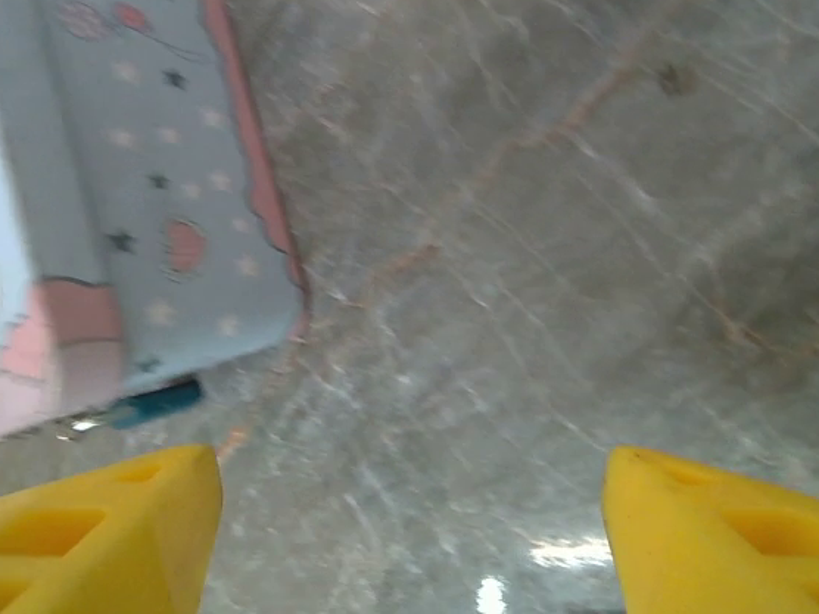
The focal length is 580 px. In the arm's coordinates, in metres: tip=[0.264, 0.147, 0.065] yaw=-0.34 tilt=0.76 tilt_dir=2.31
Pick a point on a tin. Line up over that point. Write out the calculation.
Tin: at (109, 202)
Where the gripper would land: (551, 388)
Gap right in the picture ≈ -0.087 m
Gap up in the picture ≈ 0.042 m
Picture right, in the arm's axes = (cos(yaw), sin(yaw)) = (cos(-0.34), sin(-0.34)) = (0.943, -0.333)
Picture up, in the arm's axes = (-sin(yaw), cos(yaw)) = (0.333, 0.943)
Move = gap right * picture right + gap up * picture up = -0.087 * (0.943, -0.333) + 0.042 * (0.333, 0.943) = (-0.068, 0.069) m
New position = tip + move = (0.264, 0.147) + (-0.068, 0.069) = (0.196, 0.216) m
Distance to move = sqrt((-0.068)^2 + 0.069^2) = 0.097 m
Lined up before the move (within 0.02 m)? 0.097 >= 0.02, so no
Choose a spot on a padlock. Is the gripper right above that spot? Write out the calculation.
Padlock: at (156, 402)
Where the gripper would land: (551, 388)
Gap right in the picture ≈ -0.140 m
Gap up in the picture ≈ -0.031 m
Picture right, in the arm's axes = (cos(yaw), sin(yaw)) = (cos(-0.34), sin(-0.34)) = (0.943, -0.333)
Picture up, in the arm's axes = (-sin(yaw), cos(yaw)) = (0.333, 0.943)
Move = gap right * picture right + gap up * picture up = -0.140 * (0.943, -0.333) + (-0.031) * (0.333, 0.943) = (-0.142, 0.017) m
New position = tip + move = (0.264, 0.147) + (-0.142, 0.017) = (0.122, 0.164) m
Distance to move = sqrt((-0.142)^2 + 0.017^2) = 0.143 m
Lined up (within 0.02 m)? 0.143 >= 0.02, so no
